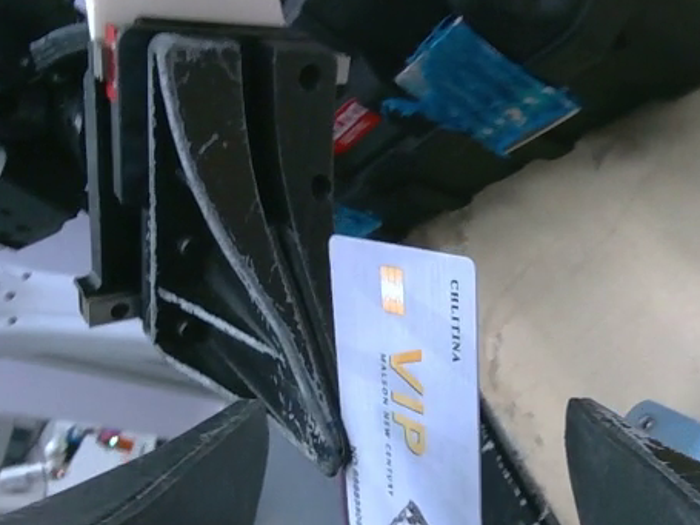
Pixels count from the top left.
- end effector approach distance the card at (402, 287): 2.3 centimetres
